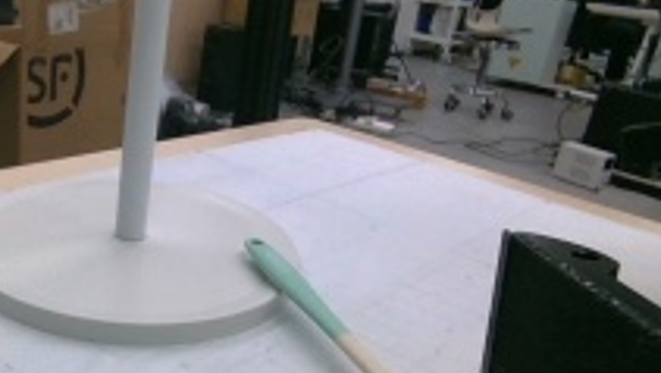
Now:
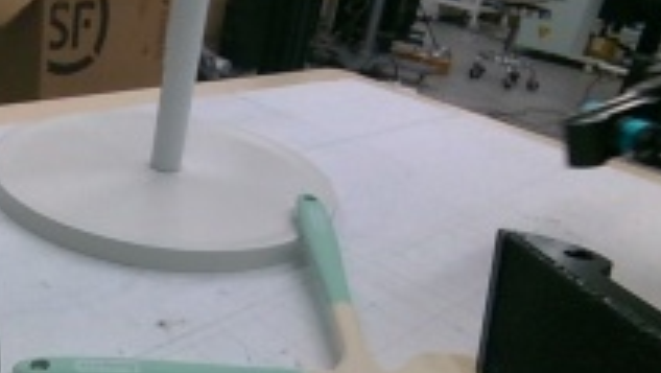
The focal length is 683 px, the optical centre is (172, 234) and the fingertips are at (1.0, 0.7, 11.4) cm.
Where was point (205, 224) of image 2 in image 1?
[168, 294]
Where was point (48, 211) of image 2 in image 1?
[13, 290]
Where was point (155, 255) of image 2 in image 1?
[117, 331]
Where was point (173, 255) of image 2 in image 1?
[135, 330]
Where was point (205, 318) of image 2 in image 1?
out of view
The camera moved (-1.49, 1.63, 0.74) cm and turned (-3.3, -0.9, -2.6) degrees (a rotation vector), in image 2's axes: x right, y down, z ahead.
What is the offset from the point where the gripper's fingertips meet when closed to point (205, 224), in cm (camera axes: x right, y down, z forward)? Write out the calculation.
Same point in image 1: (168, 294)
Lens distortion: small
Without the rotation = (168, 294) rotated by (3.3, 0.9, 2.6) degrees = (177, 255)
Disparity in y = 255 − 224 = 31 px
Pixels from centre = 255 − 234 = 21 px
Depth = (focal length × move down − pixels from centre × move ahead) / disparity = (683 × 1.63 − 21 × 0.74) / 31 = (1113.29 − 15.54) / 31 = 1097.75 / 31 = 35.4 cm
Right of the camera = (x − centre x) × depth / focal length = (205 − 172) × 35.4 / 683 = 1.7 cm
Down from the camera = (y − centre y) × depth / focal length = (224 − 234) × 35.4 / 683 = -0.5 cm
From the fingertips = (right, down, depth) − fingertips = (1.7, -0.5, 35.4) − (1.0, 0.7, 11.4) = (0.7, -1.2, 24.0) cm
Would the fingertips close on that exact spot? no
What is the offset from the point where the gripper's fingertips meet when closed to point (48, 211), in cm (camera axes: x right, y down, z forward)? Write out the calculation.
Same point in image 1: (13, 290)
Lens distortion: small
Without the rotation = (13, 290) rotated by (3.3, 0.9, 2.6) degrees = (23, 243)
Disparity in y = 243 − 211 = 32 px
Pixels from centre = 243 − 234 = 9 px
Depth = (focal length × move down − pixels from centre × move ahead) / disparity = (683 × 1.63 − 9 × 0.74) / 32 = (1113.29 − 6.66) / 32 = 1106.63 / 32 = 34.6 cm
Right of the camera = (x − centre x) × depth / focal length = (48 − 172) × 34.6 / 683 = -6.3 cm
Down from the camera = (y − centre y) × depth / focal length = (211 − 234) × 34.6 / 683 = -1.2 cm
From the fingertips = (right, down, depth) − fingertips = (-6.3, -1.2, 34.6) − (1.0, 0.7, 11.4) = (-7.3, -1.9, 23.2) cm
Would the fingertips close on that exact spot? no
